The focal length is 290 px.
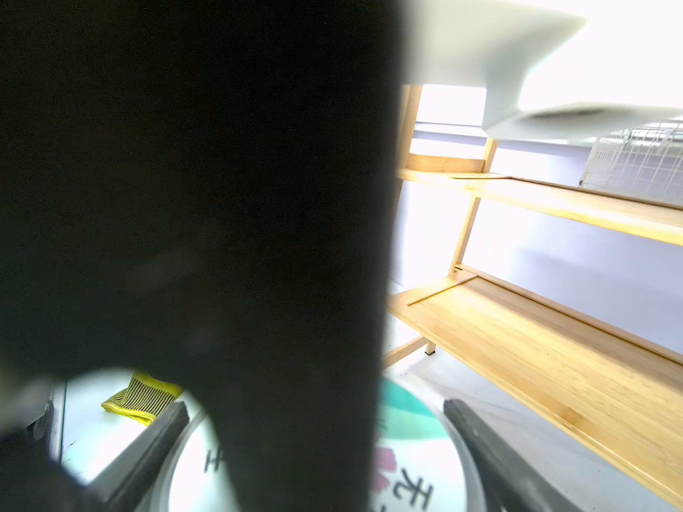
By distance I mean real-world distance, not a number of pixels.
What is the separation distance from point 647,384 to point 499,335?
12.2 cm

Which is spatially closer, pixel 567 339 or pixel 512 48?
pixel 512 48

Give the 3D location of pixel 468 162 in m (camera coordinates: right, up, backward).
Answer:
(0.170, 0.120, -0.411)

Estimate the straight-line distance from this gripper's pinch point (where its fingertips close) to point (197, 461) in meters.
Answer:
0.04

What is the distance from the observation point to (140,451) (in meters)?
0.07

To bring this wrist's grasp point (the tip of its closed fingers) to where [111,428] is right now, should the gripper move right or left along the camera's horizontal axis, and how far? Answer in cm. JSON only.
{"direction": "left", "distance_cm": 27.3}

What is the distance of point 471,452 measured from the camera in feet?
0.27

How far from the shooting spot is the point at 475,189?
25.4cm

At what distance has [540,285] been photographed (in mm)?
606

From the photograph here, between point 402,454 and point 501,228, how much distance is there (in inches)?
25.76

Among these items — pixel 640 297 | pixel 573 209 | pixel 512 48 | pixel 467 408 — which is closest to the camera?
pixel 512 48

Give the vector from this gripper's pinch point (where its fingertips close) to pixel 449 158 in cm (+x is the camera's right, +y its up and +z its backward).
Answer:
(14.3, 16.4, -28.2)

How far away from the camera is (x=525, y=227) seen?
60.8 centimetres

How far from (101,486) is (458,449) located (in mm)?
86

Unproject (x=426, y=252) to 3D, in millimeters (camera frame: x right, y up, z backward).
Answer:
(216, 9, -780)

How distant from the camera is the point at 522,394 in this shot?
0.25 metres

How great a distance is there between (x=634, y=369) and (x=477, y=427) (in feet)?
1.16

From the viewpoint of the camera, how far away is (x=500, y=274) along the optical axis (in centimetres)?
65.4

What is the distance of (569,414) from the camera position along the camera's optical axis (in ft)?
0.80

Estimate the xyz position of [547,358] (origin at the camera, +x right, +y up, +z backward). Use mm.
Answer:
(202, -95, -312)

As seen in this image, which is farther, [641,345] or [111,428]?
[641,345]

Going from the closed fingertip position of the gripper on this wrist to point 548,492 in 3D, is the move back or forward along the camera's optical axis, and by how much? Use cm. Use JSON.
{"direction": "back", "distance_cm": 3.2}

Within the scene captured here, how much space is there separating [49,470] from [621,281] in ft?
2.28

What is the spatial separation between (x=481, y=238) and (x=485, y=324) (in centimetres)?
37.0

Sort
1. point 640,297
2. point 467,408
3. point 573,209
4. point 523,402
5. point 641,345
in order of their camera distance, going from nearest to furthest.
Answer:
point 467,408 → point 573,209 → point 523,402 → point 641,345 → point 640,297

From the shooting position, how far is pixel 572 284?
56.9 centimetres

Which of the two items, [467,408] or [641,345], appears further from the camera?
[641,345]
